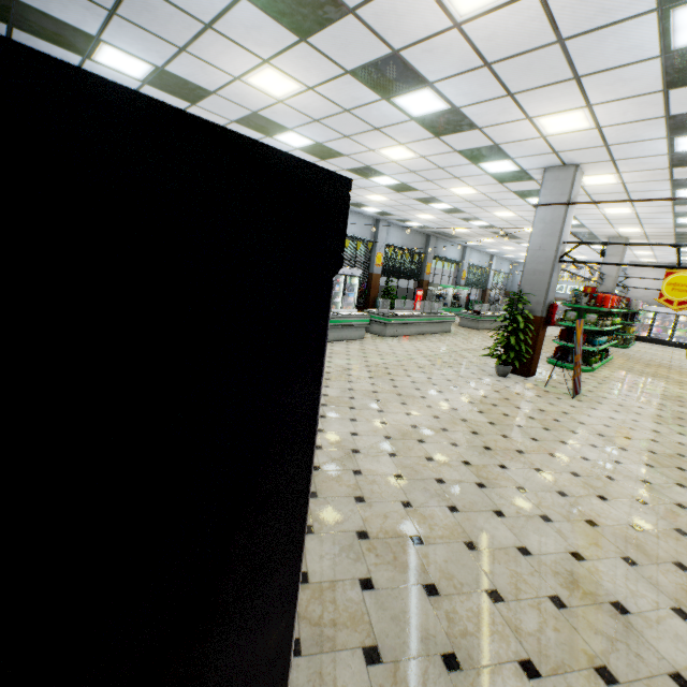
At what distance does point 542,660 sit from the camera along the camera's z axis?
6.46 ft

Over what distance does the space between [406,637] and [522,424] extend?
14.2ft

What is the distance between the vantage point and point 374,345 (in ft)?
34.5

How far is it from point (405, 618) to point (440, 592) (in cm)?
35

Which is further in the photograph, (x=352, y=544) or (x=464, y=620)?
(x=352, y=544)

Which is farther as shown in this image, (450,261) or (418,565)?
(450,261)

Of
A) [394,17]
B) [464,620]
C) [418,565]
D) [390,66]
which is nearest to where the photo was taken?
[464,620]

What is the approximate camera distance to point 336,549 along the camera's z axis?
2.59 m

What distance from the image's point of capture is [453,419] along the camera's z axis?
540 cm

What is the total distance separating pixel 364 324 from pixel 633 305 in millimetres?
14923

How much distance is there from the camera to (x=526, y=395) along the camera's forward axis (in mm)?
7145

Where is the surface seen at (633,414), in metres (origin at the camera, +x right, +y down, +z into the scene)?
(5.68, 1.40, 6.71)

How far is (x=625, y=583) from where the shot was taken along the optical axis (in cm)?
259

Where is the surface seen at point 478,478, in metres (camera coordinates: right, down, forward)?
(1.49, 1.49, 3.79)

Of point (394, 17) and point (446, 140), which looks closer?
point (394, 17)

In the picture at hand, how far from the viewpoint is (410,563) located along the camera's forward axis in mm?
2541

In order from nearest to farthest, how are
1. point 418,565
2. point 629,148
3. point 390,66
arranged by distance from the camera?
point 418,565, point 390,66, point 629,148

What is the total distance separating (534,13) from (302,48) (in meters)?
2.90

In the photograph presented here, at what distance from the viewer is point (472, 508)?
10.7ft

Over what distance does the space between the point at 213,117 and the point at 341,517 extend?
330 inches

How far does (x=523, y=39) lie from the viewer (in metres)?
4.11

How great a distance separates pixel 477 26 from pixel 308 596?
5.88 meters

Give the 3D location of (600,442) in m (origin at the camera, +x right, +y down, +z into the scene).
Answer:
(3.87, 1.49, 5.17)
